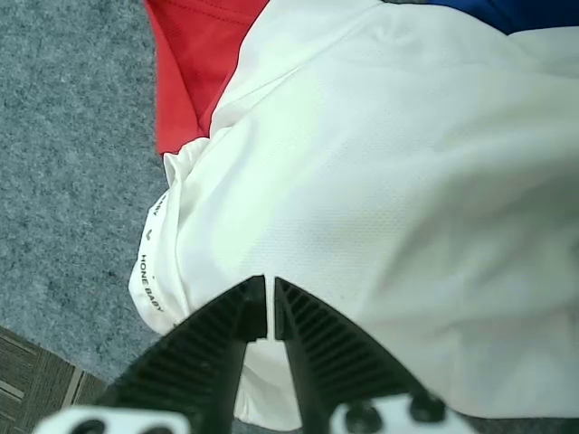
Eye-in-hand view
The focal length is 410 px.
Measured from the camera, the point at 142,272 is 17.9 cm away.
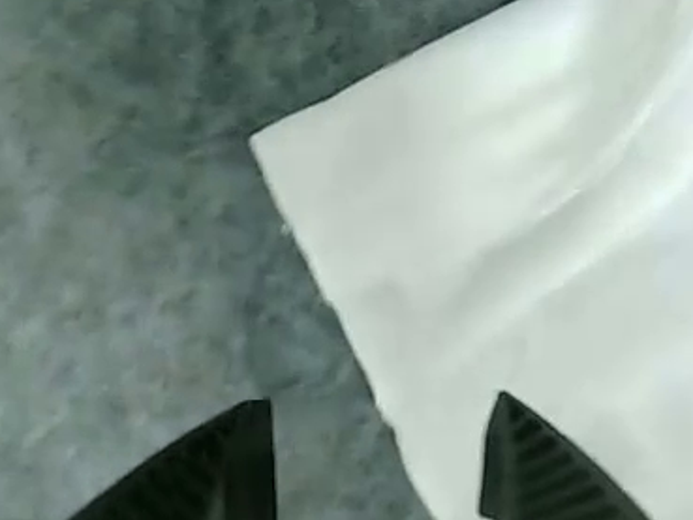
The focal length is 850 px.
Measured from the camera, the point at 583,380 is 16.2 cm away.
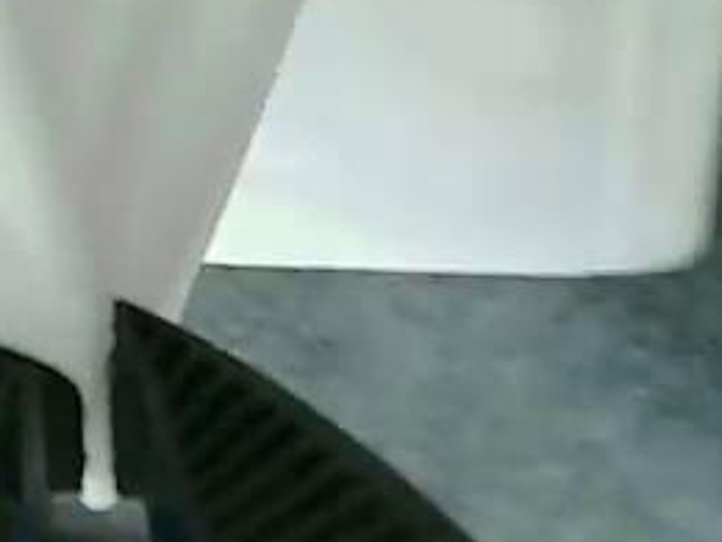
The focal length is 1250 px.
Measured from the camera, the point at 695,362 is 24.2 cm away.
